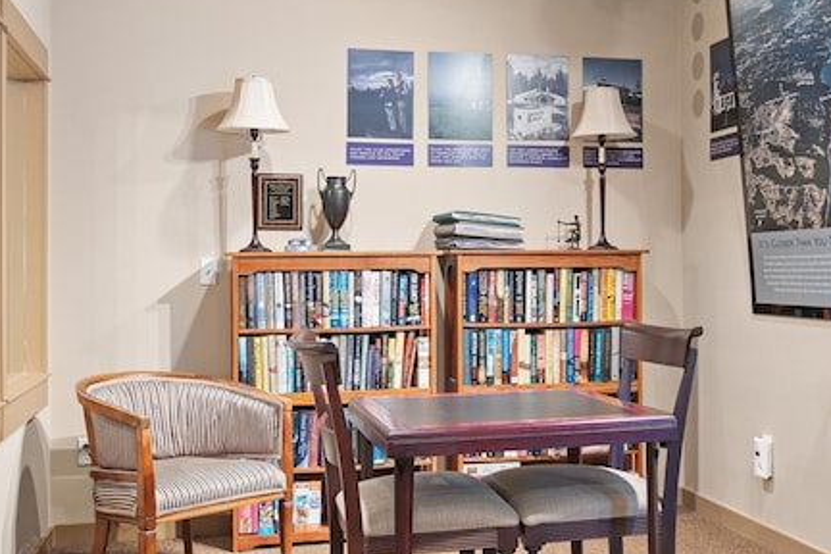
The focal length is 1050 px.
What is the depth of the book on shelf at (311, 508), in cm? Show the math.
Opposite edges: (310, 480), (309, 531)
Actual span ≈ 22.1 cm
Span in pixels = √((310 − 309)² + (531 − 480)²) = 51 px
Distance = focal length × actual span / span in pixels = 1050 × 22.1 / 51 = 455.0 cm
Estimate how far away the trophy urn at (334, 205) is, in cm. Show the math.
Opposite edges: (336, 175), (336, 250)
Actual span ≈ 33.7 cm
Span in pixels = 250 − 175 = 75 px
Distance = focal length × actual span / span in pixels = 1050 × 33.7 / 75 = 471.8 cm
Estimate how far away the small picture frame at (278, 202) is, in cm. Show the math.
Opposite edges: (282, 173), (282, 231)
Actual span ≈ 26.5 cm
Span in pixels = 231 − 173 = 58 px
Distance = focal length × actual span / span in pixels = 1050 × 26.5 / 58 = 479.7 cm
